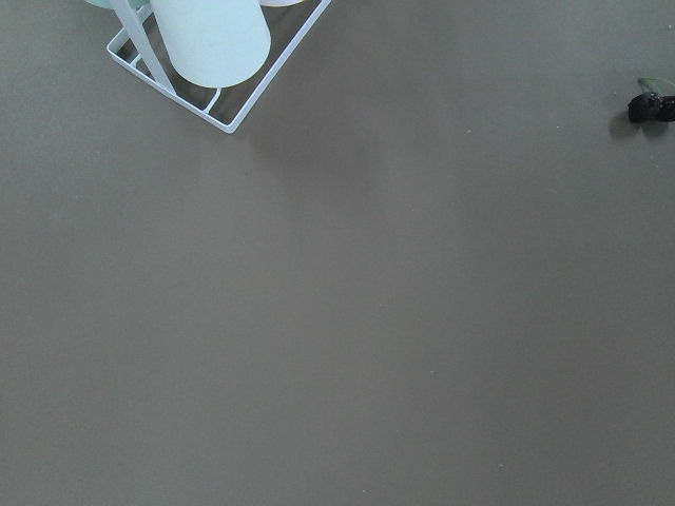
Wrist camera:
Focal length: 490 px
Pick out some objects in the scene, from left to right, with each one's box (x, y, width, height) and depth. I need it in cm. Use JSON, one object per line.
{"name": "white cup rack", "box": [107, 0, 224, 134], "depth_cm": 44.9}
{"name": "white cup", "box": [151, 0, 120, 87], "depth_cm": 32.3}

